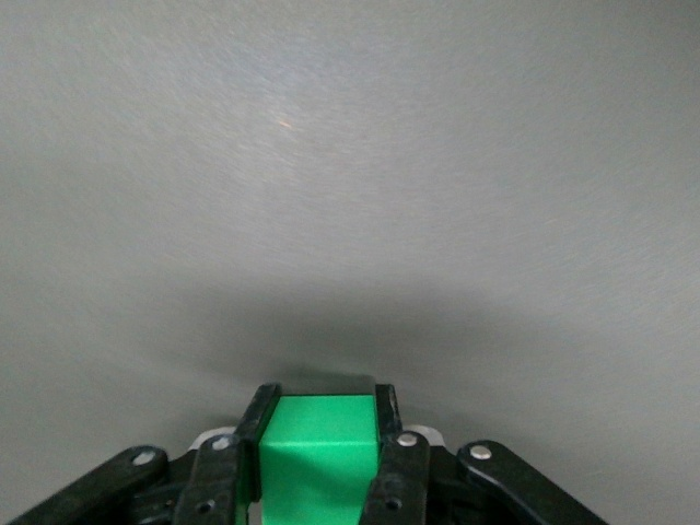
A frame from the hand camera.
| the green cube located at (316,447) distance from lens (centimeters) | 11.8 |
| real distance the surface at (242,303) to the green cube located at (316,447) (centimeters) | 6.1 |
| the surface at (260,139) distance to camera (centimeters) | 15.1 |
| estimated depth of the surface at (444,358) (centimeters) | 16.0 |
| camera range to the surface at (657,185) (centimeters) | 15.7 |
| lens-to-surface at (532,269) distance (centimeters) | 15.8 |
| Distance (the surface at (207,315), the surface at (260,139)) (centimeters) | 6.7 |
